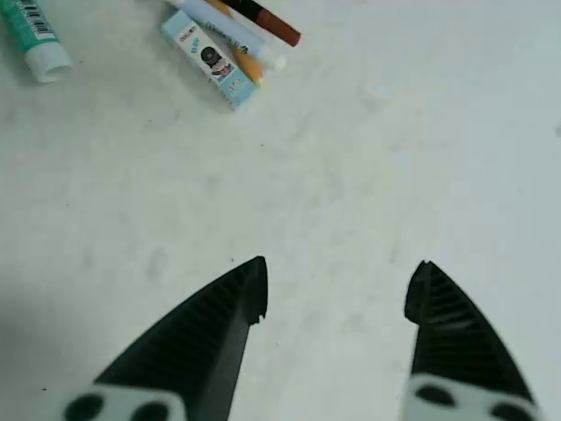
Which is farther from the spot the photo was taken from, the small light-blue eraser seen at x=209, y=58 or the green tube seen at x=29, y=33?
small light-blue eraser
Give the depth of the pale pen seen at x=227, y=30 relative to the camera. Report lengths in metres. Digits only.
0.251
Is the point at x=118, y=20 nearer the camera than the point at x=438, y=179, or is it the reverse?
point at x=118, y=20
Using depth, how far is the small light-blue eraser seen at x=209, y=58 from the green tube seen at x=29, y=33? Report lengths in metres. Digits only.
0.093
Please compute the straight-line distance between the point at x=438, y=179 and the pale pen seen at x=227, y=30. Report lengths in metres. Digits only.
0.181
